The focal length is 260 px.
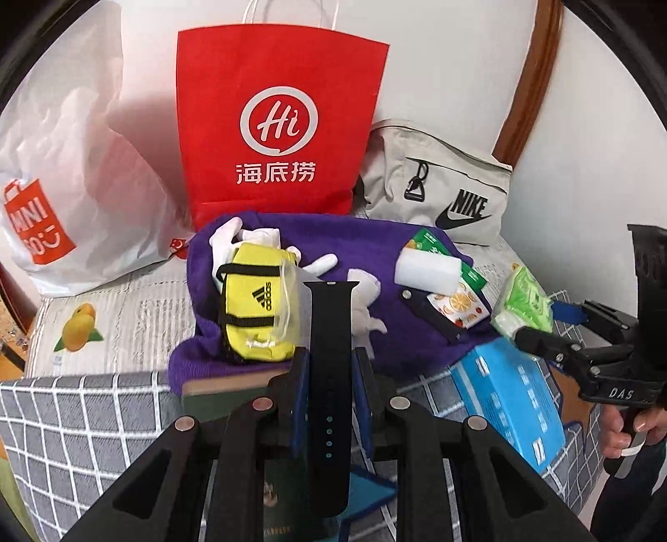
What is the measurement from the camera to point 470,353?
224 millimetres

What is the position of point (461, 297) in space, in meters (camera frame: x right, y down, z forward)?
(0.168, 0.009, 0.296)

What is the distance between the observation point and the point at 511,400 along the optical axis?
178 mm

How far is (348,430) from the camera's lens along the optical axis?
10.8 centimetres

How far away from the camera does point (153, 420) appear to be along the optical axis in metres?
0.154

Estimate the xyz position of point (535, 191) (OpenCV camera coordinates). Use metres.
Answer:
(0.542, -0.260, 0.473)

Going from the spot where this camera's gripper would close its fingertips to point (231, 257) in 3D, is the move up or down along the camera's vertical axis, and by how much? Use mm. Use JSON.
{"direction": "up", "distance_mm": 65}

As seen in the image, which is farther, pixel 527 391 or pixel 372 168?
pixel 372 168

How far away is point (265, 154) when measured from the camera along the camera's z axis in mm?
257

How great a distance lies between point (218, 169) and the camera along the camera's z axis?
0.255m

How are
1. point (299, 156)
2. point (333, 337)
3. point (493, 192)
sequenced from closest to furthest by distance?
point (333, 337) → point (299, 156) → point (493, 192)

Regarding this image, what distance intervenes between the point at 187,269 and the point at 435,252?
0.316m

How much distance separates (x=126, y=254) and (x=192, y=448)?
0.860ft

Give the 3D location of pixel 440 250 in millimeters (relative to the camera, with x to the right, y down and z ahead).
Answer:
(158, -55, 337)

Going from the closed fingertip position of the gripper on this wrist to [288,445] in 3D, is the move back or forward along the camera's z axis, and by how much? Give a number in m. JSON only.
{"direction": "back", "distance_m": 0.066}

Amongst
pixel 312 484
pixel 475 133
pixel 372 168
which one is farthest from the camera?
pixel 475 133

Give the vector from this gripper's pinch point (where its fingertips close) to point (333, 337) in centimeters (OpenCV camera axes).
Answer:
(0.2, -1.0, 0.2)

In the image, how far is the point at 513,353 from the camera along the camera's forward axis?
0.685 feet

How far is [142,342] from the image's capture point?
208 millimetres

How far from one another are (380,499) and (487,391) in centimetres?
13.8

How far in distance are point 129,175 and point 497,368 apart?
41.4 cm

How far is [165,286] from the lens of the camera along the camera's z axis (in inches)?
10.02

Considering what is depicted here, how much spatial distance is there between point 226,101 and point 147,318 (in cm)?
24.4

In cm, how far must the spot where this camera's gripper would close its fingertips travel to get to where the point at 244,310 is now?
11.1

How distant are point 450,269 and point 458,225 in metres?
0.141

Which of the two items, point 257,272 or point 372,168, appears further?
point 372,168

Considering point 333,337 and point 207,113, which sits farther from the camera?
point 207,113
